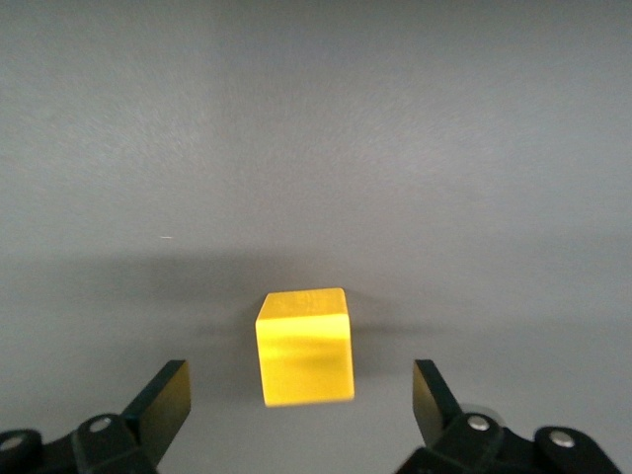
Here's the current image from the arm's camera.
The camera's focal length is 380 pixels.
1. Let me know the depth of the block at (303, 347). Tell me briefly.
Looks like 18.6 centimetres.
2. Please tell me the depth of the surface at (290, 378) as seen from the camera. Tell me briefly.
Approximately 18.8 centimetres.
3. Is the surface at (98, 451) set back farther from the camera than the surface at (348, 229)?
no
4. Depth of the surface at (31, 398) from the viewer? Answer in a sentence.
It's about 24.7 centimetres away.
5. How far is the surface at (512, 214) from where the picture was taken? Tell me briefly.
23.6 centimetres, roughly.
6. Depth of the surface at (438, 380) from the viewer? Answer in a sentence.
I'd estimate 12.9 centimetres.
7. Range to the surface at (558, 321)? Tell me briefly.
Around 24.7 centimetres.
